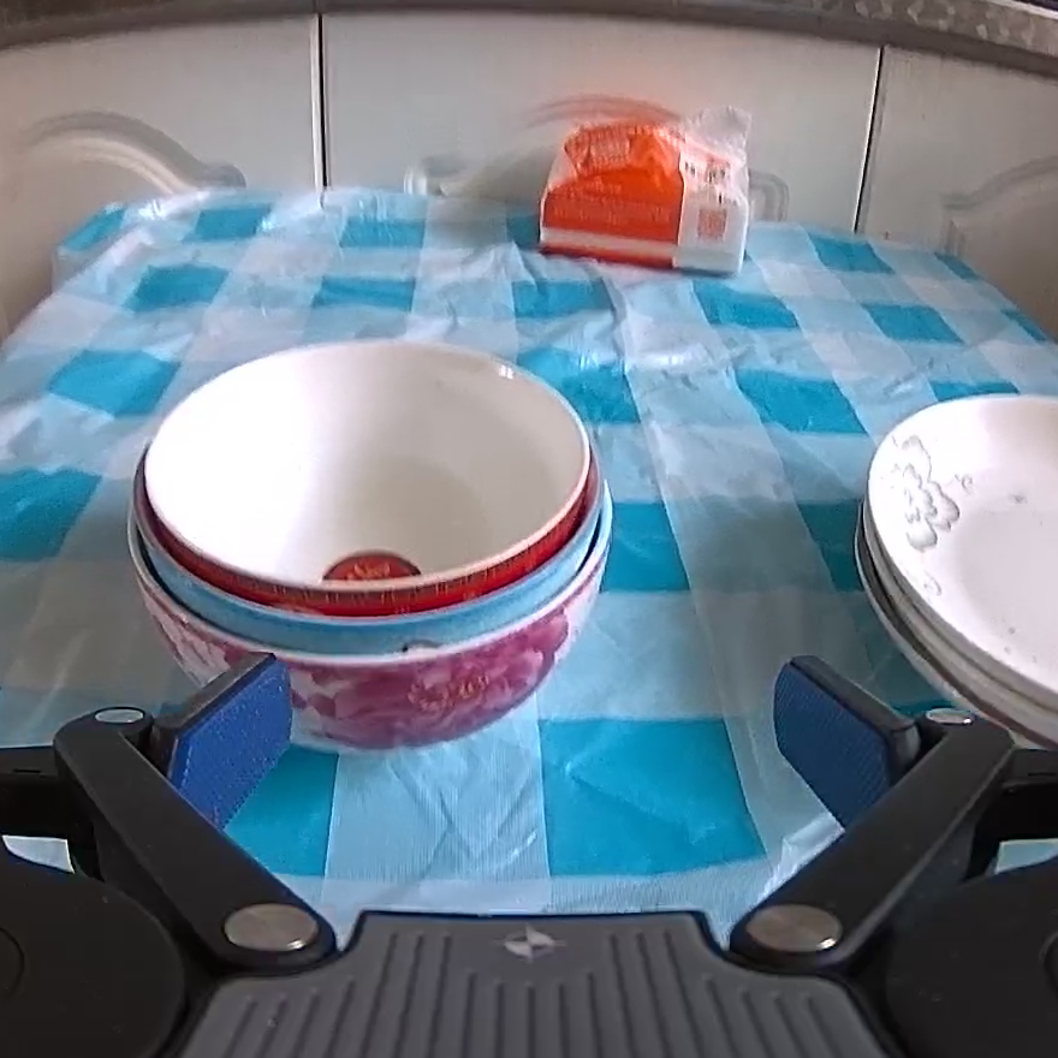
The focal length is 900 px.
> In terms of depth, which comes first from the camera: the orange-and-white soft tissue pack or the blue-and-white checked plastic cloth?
The blue-and-white checked plastic cloth.
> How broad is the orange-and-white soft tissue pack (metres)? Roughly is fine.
0.13 m.
